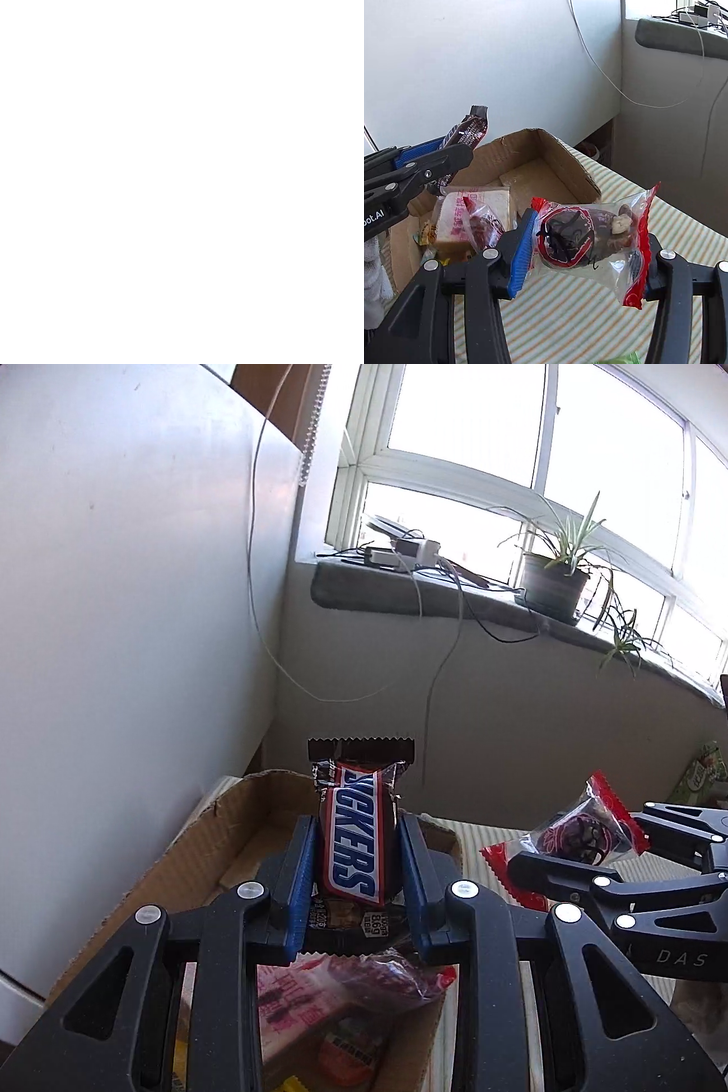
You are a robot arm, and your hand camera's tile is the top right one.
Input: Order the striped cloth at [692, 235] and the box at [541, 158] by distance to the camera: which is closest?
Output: The striped cloth
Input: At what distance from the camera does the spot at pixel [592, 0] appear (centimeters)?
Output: 31.8 centimeters
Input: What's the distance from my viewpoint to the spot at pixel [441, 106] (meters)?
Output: 0.275 meters
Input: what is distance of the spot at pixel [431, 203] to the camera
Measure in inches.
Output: 11.6 inches
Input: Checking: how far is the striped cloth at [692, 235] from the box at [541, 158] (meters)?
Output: 0.252 meters
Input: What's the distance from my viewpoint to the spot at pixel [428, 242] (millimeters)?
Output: 221 millimeters
